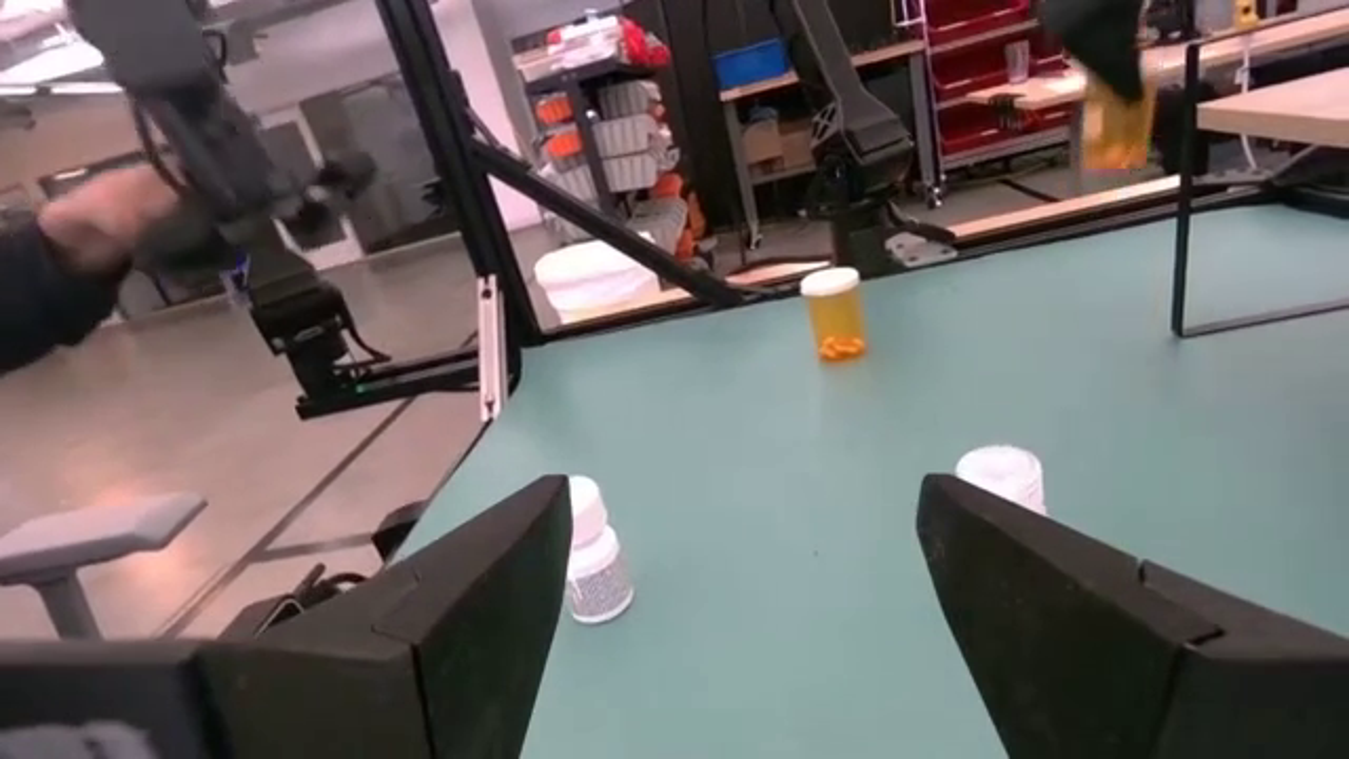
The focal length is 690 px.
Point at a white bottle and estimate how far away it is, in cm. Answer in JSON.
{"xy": [597, 570], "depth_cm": 32.7}
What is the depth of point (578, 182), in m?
2.57
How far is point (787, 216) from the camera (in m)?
3.85
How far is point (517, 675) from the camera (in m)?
0.08
